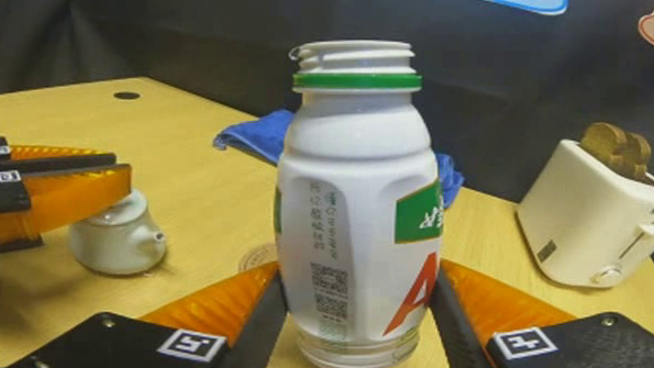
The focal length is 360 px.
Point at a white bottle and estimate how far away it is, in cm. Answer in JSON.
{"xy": [356, 169], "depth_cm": 9.8}
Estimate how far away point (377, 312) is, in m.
0.114
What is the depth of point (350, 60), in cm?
9.8
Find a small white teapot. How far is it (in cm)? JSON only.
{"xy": [117, 237], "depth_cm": 18.8}
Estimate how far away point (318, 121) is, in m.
0.102
